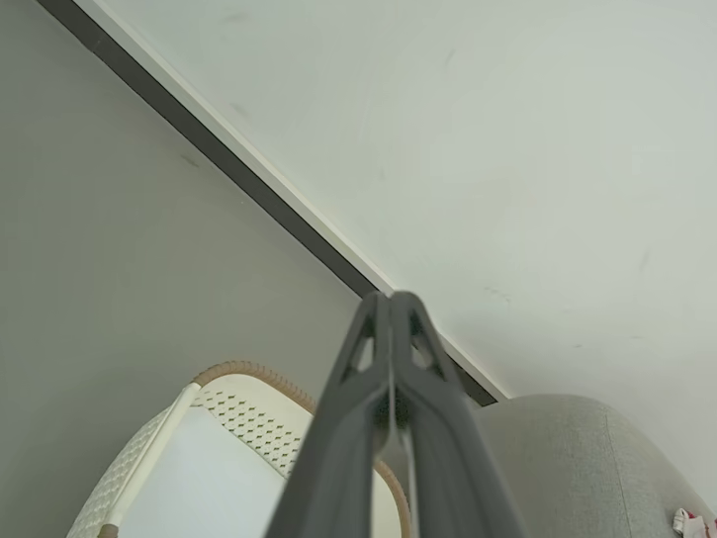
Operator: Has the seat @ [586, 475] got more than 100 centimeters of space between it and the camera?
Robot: no
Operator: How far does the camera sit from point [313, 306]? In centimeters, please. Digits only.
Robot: 78.6
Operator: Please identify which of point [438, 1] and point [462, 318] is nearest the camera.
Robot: point [438, 1]
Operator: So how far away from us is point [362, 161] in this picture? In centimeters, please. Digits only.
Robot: 70.8
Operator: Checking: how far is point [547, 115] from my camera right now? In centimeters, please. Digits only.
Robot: 61.1
